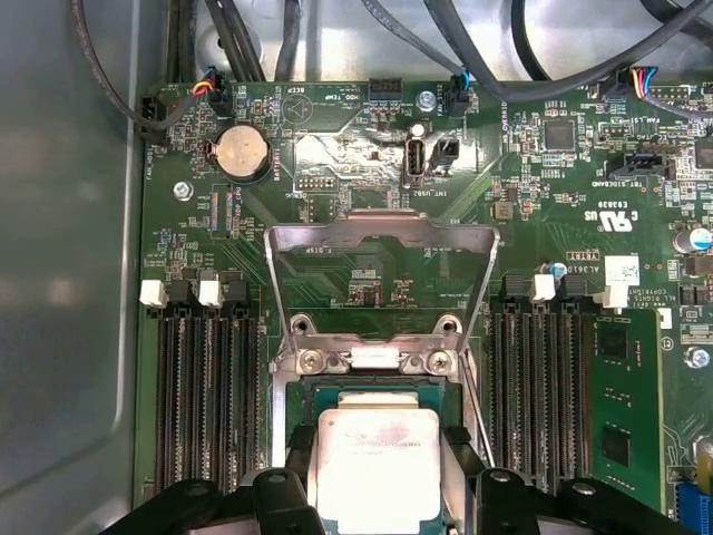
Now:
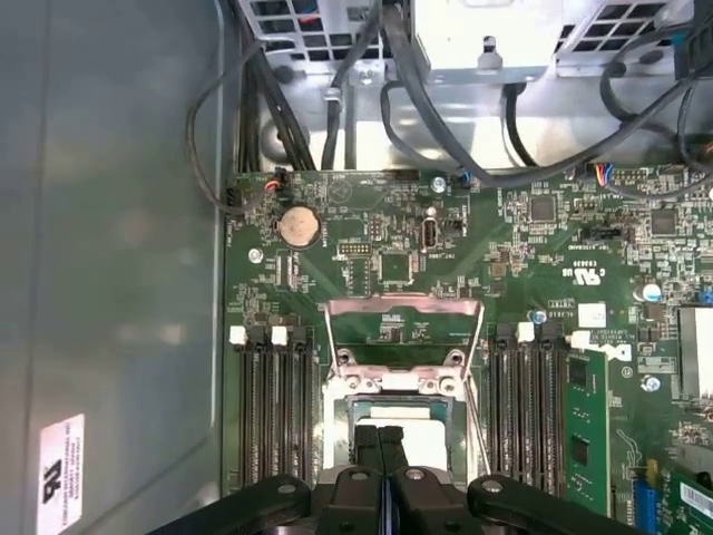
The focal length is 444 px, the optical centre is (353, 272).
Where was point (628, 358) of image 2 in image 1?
[669, 325]
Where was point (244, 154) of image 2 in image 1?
[175, 67]
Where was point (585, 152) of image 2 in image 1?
[617, 57]
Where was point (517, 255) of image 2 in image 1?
[527, 193]
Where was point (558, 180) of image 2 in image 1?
[579, 98]
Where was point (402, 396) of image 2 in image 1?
[378, 376]
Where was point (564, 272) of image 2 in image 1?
[586, 215]
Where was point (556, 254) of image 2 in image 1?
[576, 193]
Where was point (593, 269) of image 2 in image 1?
[623, 211]
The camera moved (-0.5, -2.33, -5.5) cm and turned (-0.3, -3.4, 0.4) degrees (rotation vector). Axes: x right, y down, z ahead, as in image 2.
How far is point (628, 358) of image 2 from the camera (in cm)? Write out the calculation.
Match in image 1: (669, 325)
Lens distortion: small
Without the rotation = (669, 325) rotated by (0.3, 3.4, -0.4) degrees = (711, 323)
Shift in x = 711 − 628 = 83 px
Pixels from centre = 711 − 353 = 358 px
Depth = (focal length × move right − pixels from centre × move ahead) / shift = (444 × (-0.5) − 358 × (-5.5)) / 83 = (-222 − (-1969)) / 83 = 1747 / 83 = 21.0 cm
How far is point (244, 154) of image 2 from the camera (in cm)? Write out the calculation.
Match in image 1: (175, 67)
Lens distortion: small
Without the rotation = (175, 67) rotated by (0.3, 3.4, -0.4) degrees = (203, 70)
Shift in y = 70 − 154 = -84 px
Pixels from centre = 70 − 272 = -202 px
Depth = (focal length × move down − pixels from centre × move ahead) / shift = (444 × (-2.33) − (-202) × (-5.5)) / (-84) = (-1034.52 − 1111) / (-84) = -2145.52 / (-84) = 25.5 cm
